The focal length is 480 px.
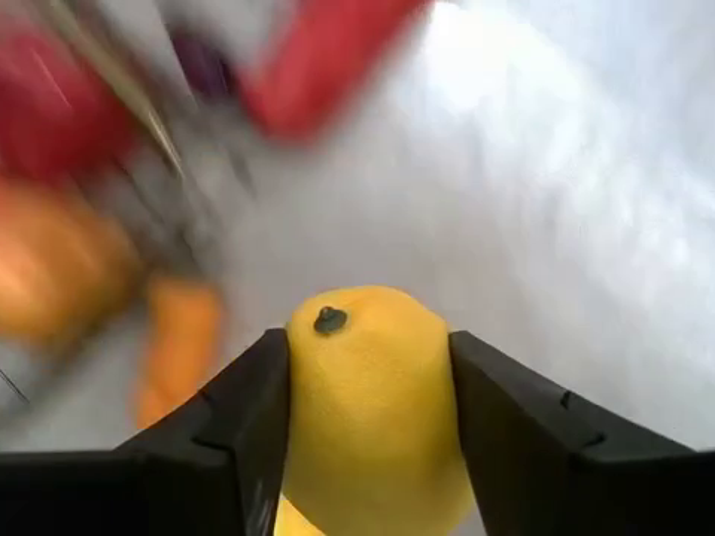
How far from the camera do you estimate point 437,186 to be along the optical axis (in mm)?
226

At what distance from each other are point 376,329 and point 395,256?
0.14 meters

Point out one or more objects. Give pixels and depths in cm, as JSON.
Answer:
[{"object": "lemon", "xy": [368, 390], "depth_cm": 9.0}]

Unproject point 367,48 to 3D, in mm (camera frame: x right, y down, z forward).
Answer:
(3, -88, 194)

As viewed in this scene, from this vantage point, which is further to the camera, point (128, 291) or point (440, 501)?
point (128, 291)

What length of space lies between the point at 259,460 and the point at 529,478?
41 mm

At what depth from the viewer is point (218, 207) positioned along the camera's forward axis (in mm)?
241

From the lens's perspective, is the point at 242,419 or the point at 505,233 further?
the point at 505,233

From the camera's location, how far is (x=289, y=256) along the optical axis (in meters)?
0.24

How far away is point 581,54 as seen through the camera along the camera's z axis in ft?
0.68

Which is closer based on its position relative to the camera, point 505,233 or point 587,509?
point 587,509

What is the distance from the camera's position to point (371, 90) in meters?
0.22

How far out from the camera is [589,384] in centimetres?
23.7

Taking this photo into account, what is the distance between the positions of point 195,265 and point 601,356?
0.20 m

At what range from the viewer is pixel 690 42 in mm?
202

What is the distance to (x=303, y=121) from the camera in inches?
8.00

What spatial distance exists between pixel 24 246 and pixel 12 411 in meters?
0.18

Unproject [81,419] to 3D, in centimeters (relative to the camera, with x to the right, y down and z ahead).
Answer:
(-17.1, 9.3, 28.4)
